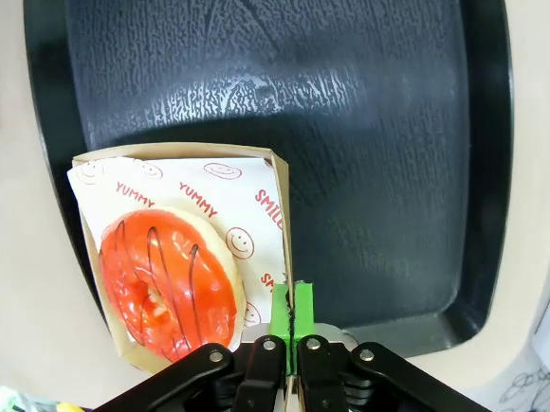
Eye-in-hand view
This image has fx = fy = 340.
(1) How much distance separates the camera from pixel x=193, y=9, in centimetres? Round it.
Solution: Approximately 17 centimetres.
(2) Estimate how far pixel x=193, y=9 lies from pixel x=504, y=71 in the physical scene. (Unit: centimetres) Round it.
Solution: It's about 18 centimetres.
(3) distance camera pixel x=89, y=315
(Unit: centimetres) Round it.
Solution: Approximately 27 centimetres.
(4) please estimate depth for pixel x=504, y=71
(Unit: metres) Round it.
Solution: Its depth is about 0.16 metres.
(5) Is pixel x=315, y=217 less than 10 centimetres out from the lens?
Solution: no
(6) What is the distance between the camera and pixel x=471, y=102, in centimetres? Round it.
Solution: 19 centimetres, roughly.
